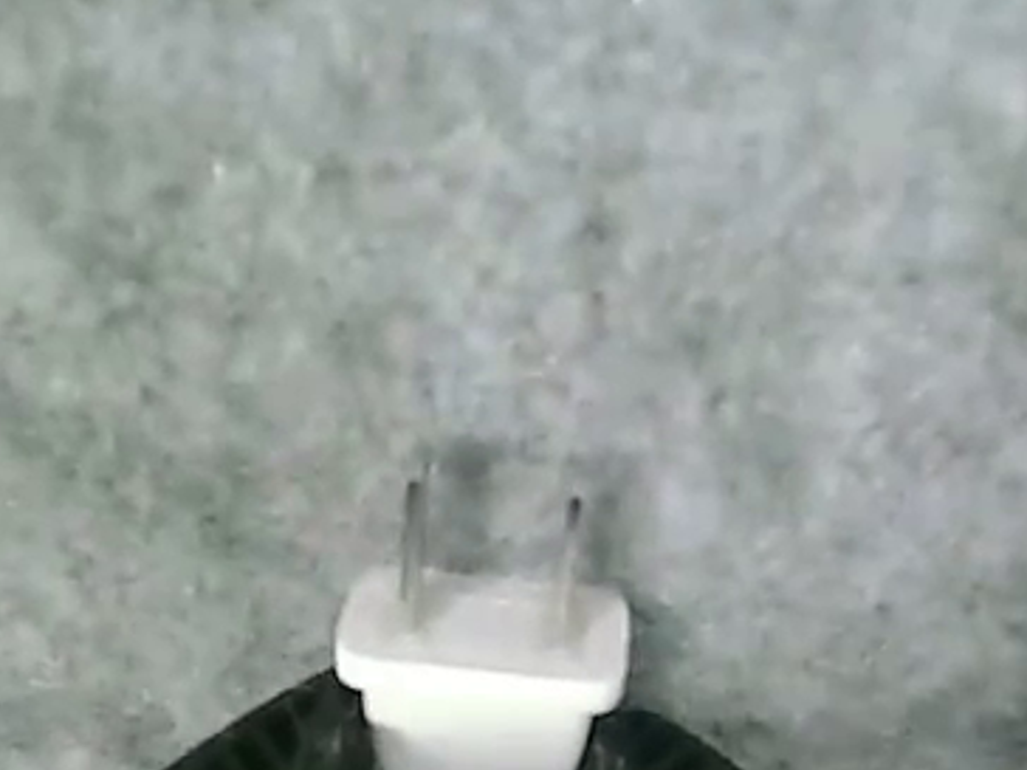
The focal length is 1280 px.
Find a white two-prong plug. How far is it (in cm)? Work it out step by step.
Position in the image: (481, 650)
Opposite edges: (379, 757), (628, 672)
Size in pixels = sqrt((628 - 379)^2 + (757 - 672)^2) = 263 px
Actual size: about 2.5 cm
Depth = focal length * actual size / size in pixels = 1280 * 2.5 / 263 = 12.2 cm
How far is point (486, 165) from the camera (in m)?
0.12
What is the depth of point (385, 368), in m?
0.12
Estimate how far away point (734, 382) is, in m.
0.12
